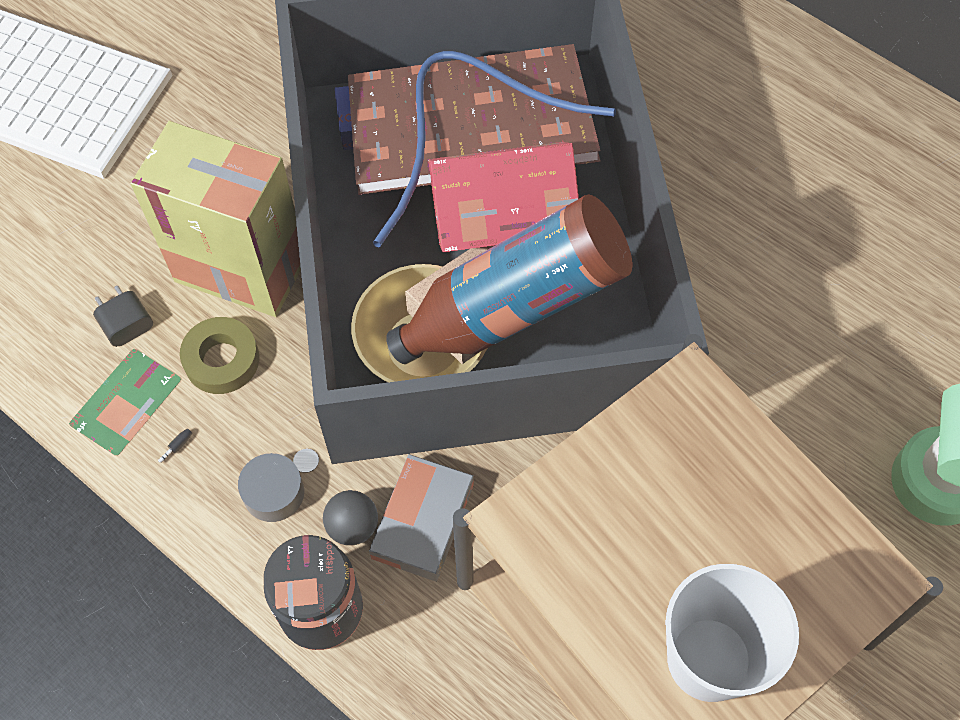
What is the true 3D distance from the cylinder at (271, 487) to the book at (465, 113) in centimetres? A rough figure will do. Reply in plain English.
Answer: They're about 37cm apart.
What is the true 3D distance from the coin at (306, 460) to the jar at (313, 592) in centimetres? A rough figure will do. Reply in plain English.
Answer: They're about 17cm apart.
What is the true 3D distance from the spot at (309, 76) to the spot at (416, 94) in centimetres? A rough figure will do. Reply in plain English.
Answer: They're about 14cm apart.
What is the true 3D distance from the spot at (379, 327) to the spot at (440, 470) in centimetres? A rough figure will do. Reply in plain English.
Answer: They're about 15cm apart.
What is the true 3D distance from the spot at (14, 21) to the spot at (908, 387) in centimetres? A rough figure will do. Reply in plain English.
Answer: They're about 91cm apart.
Guess how far the book at (465, 113) is from the lens. Report lengths in centimetres. A rough figure will do. Reply in plain English.
Answer: Estimated at 109cm.
Depth estimate for the coin at (306, 460), please. Report lengths in centimetres. A rough figure will do. Reply in plain English.
Answer: It's about 104cm away.
Along the viewing direction, how far away is the jar at (313, 592) in centimetres? A rough figure will do. Reply in plain English.
Answer: The camera is 89cm from the jar at (313, 592).
